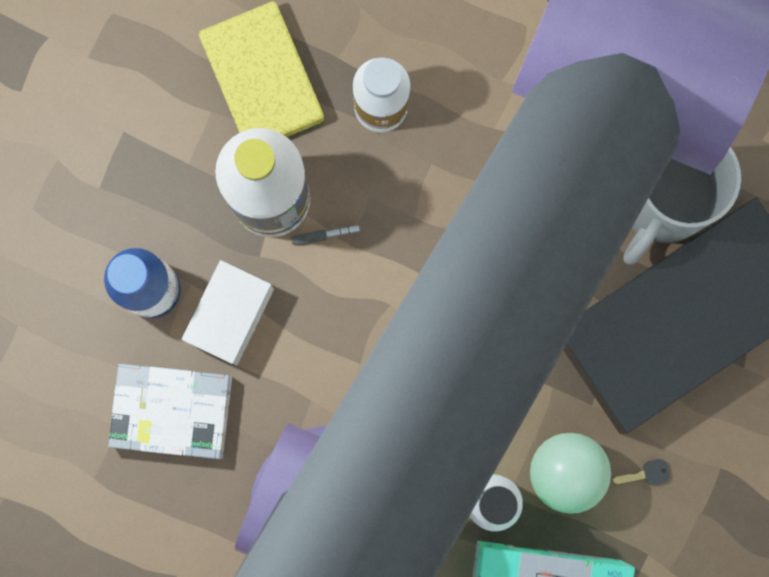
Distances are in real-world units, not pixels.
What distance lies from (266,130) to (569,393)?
354mm

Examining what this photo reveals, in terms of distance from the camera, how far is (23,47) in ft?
4.582

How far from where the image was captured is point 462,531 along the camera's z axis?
136.4 centimetres

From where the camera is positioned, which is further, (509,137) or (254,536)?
(254,536)

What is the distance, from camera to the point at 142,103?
1.393 m

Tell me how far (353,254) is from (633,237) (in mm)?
243

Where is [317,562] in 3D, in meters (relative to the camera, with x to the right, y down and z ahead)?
(-0.030, 0.122, 0.713)

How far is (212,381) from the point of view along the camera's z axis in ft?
4.406

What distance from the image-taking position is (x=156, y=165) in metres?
1.389

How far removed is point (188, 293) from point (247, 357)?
2.98 inches

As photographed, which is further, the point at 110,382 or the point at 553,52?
the point at 110,382

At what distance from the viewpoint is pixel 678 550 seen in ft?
4.475

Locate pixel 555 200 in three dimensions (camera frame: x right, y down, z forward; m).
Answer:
(0.083, -0.042, 0.773)

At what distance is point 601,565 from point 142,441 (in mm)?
393

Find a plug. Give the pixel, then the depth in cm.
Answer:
(322, 235), 137.5 cm

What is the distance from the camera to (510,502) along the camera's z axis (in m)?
1.247

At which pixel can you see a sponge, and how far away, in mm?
(262,73), 1369 mm

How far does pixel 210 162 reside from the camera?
138.9cm
